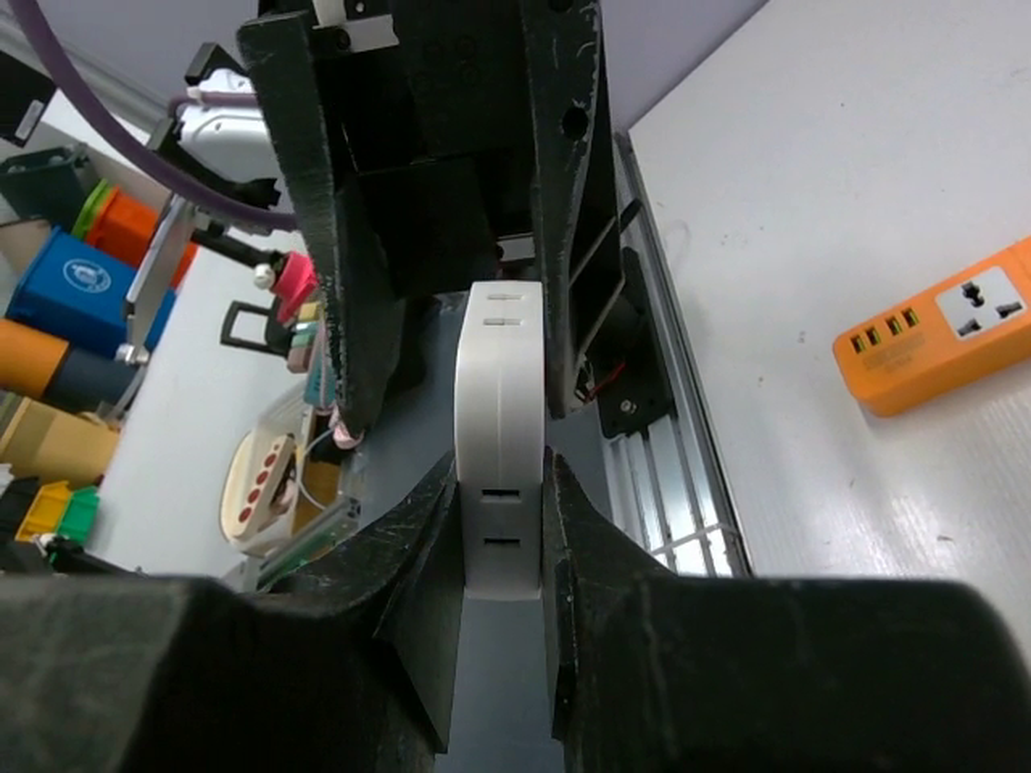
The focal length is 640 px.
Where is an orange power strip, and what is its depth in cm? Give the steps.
Pixel: (964, 329)
Endpoints: (927, 290), (973, 379)
Apparent size = √((973 - 927)² + (379 - 290)²) = 100 px
Actual size ≈ 5.5 cm
Distance = focal length × actual size / apparent size = 640 × 5.5 / 100 = 35.2 cm
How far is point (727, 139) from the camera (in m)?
0.601
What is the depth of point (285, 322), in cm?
149.2
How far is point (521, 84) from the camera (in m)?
0.192
